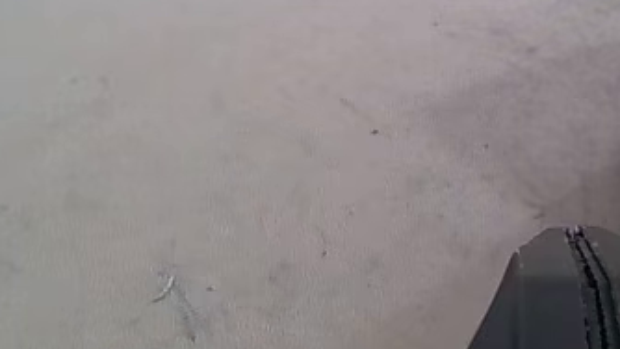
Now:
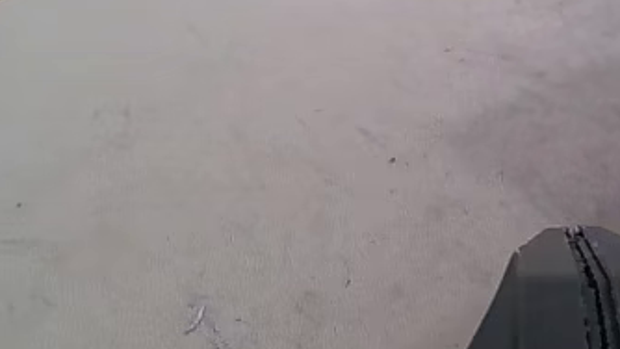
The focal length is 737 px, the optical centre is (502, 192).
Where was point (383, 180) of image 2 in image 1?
[364, 152]
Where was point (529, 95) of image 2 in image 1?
[518, 70]
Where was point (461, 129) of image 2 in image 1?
[446, 102]
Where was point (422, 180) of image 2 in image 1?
[404, 153]
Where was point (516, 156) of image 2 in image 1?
[502, 131]
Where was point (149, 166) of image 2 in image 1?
[125, 133]
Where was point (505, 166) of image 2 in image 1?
[490, 140]
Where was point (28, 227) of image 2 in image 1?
out of view
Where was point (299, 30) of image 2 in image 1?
[285, 1]
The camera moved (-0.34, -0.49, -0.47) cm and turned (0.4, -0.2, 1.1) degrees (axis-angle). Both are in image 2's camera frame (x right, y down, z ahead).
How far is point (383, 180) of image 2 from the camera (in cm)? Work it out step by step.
Match in image 1: (364, 152)
Lens distortion: small
Corrected for the turn = (364, 152) rotated by (-0.4, 0.2, -1.1) degrees = (366, 160)
Disparity in y = 160 - 180 = -20 px
Pixels from centre = 160 - 192 = -32 px
Depth = (focal length * move down - pixels from centre * move ahead) / disparity = (737 * (-0.49) - (-32) * (-0.47)) / (-20) = (-361.13 - 15.04) / (-20) = -376.17 / (-20) = 18.8 cm
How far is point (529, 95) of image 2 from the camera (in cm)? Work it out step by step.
Match in image 1: (518, 70)
Lens distortion: small
Corrected for the turn = (518, 70) rotated by (-0.4, 0.2, -1.1) degrees = (518, 75)
Disparity in y = 75 - 95 = -20 px
Pixels from centre = 75 - 192 = -117 px
Depth = (focal length * move down - pixels from centre * move ahead) / disparity = (737 * (-0.49) - (-117) * (-0.47)) / (-20) = (-361.13 - 54.99) / (-20) = -416.12 / (-20) = 20.8 cm
